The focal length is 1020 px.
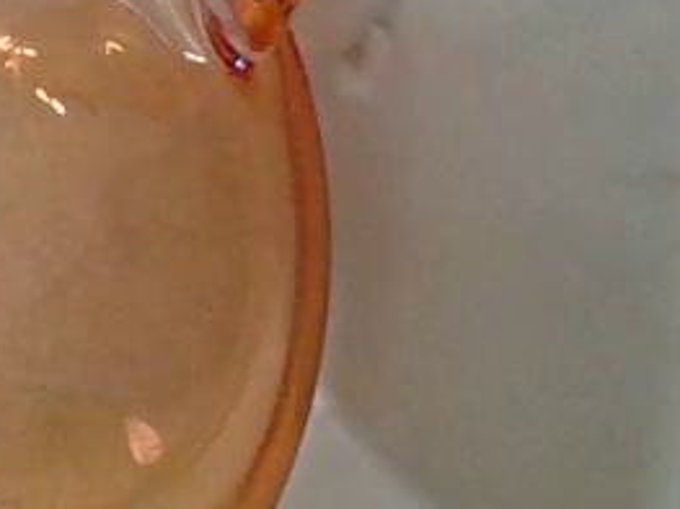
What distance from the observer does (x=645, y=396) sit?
0.289 ft

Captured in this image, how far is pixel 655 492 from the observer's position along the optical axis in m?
0.09

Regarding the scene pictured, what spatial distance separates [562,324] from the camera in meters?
0.09

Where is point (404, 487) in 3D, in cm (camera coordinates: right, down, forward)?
(0.6, 2.3, 9.9)

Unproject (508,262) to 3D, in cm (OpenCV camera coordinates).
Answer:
(1.5, 0.1, 9.5)

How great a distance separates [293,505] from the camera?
10.6 centimetres

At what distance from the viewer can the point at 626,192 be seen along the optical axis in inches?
3.53

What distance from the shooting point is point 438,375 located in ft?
0.32

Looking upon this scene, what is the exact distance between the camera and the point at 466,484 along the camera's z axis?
0.10m

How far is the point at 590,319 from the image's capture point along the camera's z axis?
91 mm

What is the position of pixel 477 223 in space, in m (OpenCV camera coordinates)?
(0.012, -0.003, 0.097)

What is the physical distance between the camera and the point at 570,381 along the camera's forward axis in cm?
9.1
